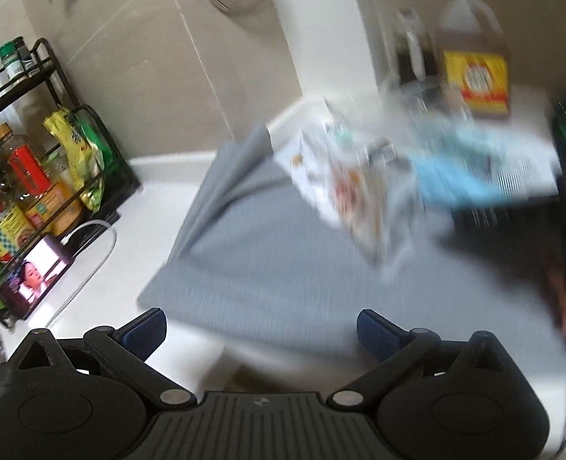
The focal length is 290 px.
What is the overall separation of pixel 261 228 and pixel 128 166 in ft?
1.226

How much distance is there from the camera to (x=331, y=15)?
0.425 meters

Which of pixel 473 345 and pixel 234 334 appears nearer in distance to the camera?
pixel 473 345

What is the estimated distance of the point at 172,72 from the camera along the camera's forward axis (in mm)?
393

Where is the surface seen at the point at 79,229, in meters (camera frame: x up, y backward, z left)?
(0.004, -0.456, 0.371)

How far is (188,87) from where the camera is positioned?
0.404 meters

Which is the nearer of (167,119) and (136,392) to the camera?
(136,392)

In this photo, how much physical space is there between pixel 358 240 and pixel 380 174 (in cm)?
6.7

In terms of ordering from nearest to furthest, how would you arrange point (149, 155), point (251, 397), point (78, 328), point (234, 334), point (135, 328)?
point (251, 397), point (135, 328), point (234, 334), point (78, 328), point (149, 155)

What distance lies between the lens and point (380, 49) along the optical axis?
0.451m

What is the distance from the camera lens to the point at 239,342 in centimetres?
24.5

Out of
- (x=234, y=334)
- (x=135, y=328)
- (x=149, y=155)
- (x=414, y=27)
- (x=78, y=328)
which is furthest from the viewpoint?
(x=149, y=155)

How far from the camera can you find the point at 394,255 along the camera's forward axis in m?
0.258

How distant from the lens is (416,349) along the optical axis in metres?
0.081

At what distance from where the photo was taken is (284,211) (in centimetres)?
35.1

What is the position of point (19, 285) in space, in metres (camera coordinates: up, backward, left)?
(-0.089, -0.347, 0.439)

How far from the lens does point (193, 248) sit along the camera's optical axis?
0.332 meters

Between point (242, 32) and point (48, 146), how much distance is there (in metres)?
0.423

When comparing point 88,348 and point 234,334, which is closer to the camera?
point 88,348

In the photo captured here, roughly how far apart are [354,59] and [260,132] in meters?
0.241

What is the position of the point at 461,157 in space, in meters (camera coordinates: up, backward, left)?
(0.096, -0.331, -0.235)

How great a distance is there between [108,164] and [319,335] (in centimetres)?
49.8

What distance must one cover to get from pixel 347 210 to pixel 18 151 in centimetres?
52.4
